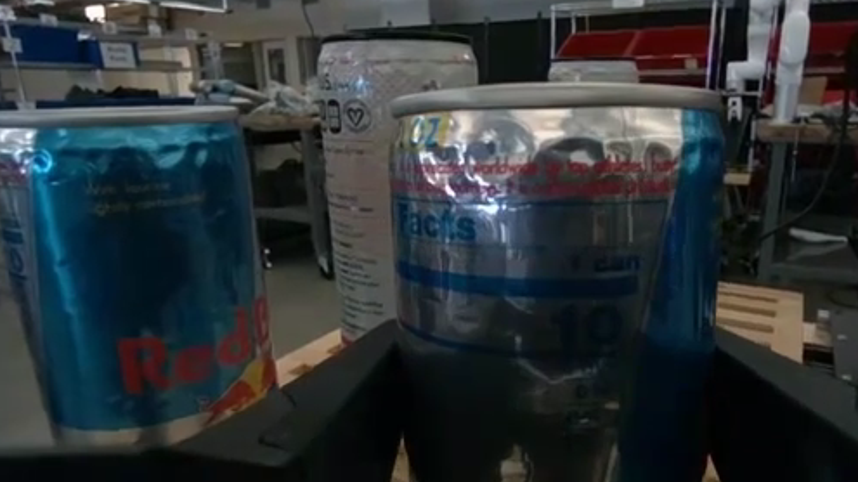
(1) With fake shallow focus locked on the nearest part of the scene, which of the silver cola can at (560, 174) or the blue can at (117, 182) would look softer?
Solution: the blue can
(2) If the two objects were actually the same size, which would look bigger in the image, the silver cola can at (560, 174) or the blue can at (117, 182)?
Solution: the silver cola can
(3) If you swept your gaze across the photo from one side edge to the other, which edge, left or right, should you start from to reach the blue can at (117, 182) as late as possible?
Solution: right
(4) If arms enter from the left and right edges of the photo and the nearer arm always does the grasp, should the left arm take the blue can at (117, 182)?
Solution: yes
